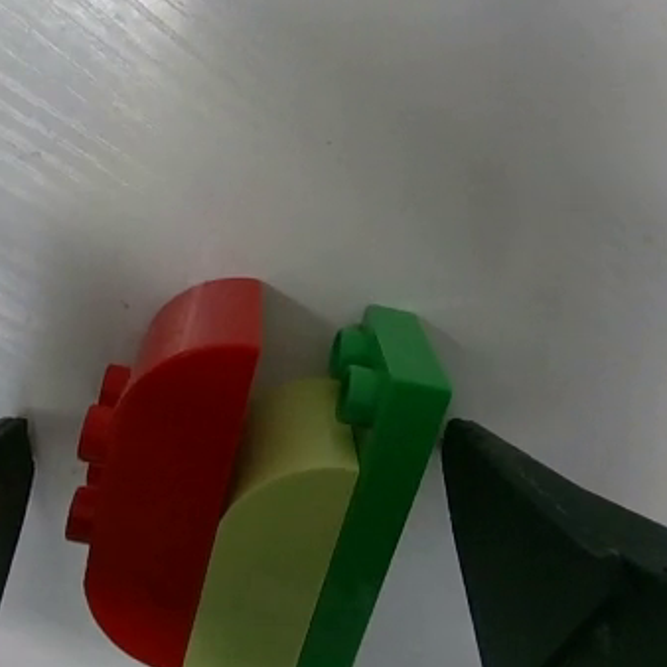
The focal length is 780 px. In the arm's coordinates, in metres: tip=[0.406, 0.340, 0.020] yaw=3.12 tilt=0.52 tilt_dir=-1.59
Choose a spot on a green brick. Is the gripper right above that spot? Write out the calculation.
Green brick: pixel (393, 383)
Going straight down, the gripper lands at: (233, 437)
Gap right in the image: about 0.024 m
Gap up in the image: about 0.026 m
Image right, in the arm's axes = (cos(yaw), sin(yaw)) = (cos(3.12), sin(3.12)) = (-1.000, 0.022)
Image up, in the arm's axes = (-sin(yaw), cos(yaw)) = (-0.022, -1.000)
Move = gap right * image right + gap up * image up = 0.024 * (-1.000, 0.022) + 0.026 * (-0.022, -1.000) = (-0.025, -0.025) m
New position = tip + move = (0.406, 0.340) + (-0.025, -0.025) = (0.381, 0.315) m
Length of the move = sqrt((-0.025)^2 + (-0.025)^2) = 0.035 m
Lined up (within 0.02 m)? 0.035 >= 0.02, so no
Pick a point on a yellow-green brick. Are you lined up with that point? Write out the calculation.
Yellow-green brick: pixel (296, 460)
Going straight down, the gripper lands at: (233, 437)
Gap right in the image: about 0.011 m
Gap up in the image: about 0.013 m, ignoring height (the point only appears below the landing spot because of the viewpoint)
Image right, in the arm's axes = (cos(yaw), sin(yaw)) = (cos(3.12), sin(3.12)) = (-1.000, 0.022)
Image up, in the arm's axes = (-sin(yaw), cos(yaw)) = (-0.022, -1.000)
Move = gap right * image right + gap up * image up = 0.011 * (-1.000, 0.022) + 0.013 * (-0.022, -1.000) = (-0.011, -0.013) m
New position = tip + move = (0.406, 0.340) + (-0.011, -0.013) = (0.395, 0.327) m
Length of the move = sqrt((-0.011)^2 + (-0.013)^2) = 0.017 m
Lined up (within 0.02 m)? 0.017 < 0.02, so yes
